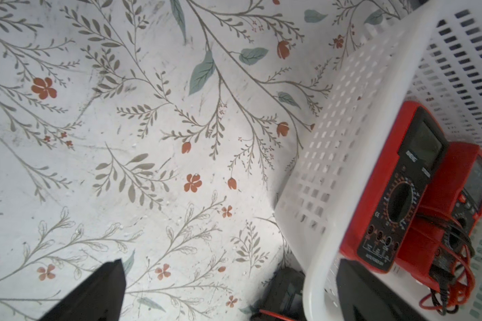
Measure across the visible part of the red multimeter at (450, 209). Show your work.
Physical size ≈ 16.9 cm
Endpoints: (415, 277), (481, 150)
Size in pixels = √((481 − 415)² + (277 − 150)²) = 143 px
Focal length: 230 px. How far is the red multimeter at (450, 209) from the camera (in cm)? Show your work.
Distance = focal length × physical size ÷ size in pixels = 230 × 16.9 ÷ 143 = 27.2 cm
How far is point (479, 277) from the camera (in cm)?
29.6
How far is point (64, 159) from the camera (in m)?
0.169
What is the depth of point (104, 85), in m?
0.173
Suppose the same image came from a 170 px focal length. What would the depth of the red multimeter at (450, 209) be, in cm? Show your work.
Distance = focal length × physical size ÷ size in pixels = 170 × 16.9 ÷ 143 = 20.1 cm
